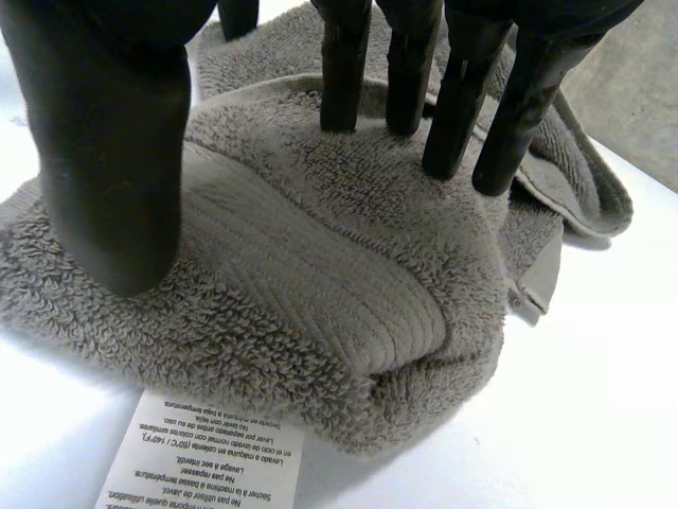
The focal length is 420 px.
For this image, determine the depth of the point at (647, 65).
58.6 centimeters.
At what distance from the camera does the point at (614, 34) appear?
60.3 centimeters.
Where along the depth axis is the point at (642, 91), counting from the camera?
59.6 centimeters.
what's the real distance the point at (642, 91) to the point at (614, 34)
9.3 centimeters.
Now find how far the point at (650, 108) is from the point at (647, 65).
6.0 centimeters.
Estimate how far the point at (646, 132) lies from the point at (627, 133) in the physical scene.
2.3 centimeters.
